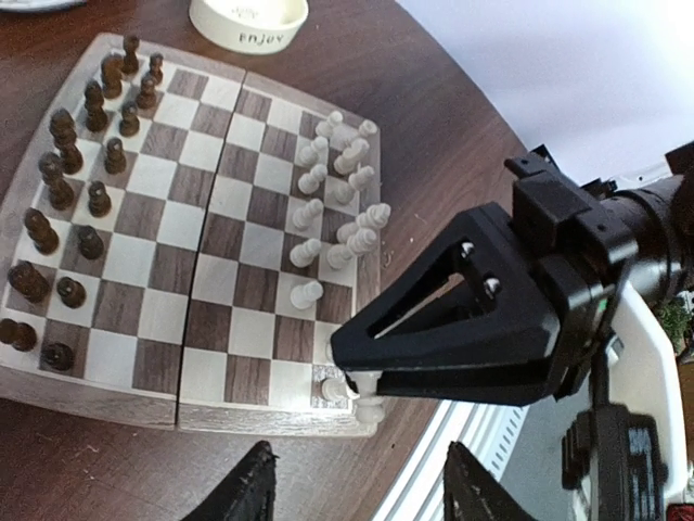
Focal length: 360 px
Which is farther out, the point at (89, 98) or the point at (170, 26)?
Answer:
The point at (170, 26)
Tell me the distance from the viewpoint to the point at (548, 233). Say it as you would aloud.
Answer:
Ten centimetres
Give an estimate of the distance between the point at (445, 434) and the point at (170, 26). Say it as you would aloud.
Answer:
Forty-nine centimetres
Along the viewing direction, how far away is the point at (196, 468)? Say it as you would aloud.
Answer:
Twenty centimetres
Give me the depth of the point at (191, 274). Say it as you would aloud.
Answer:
Twenty-two centimetres
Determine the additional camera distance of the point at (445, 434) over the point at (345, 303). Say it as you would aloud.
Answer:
Four centimetres
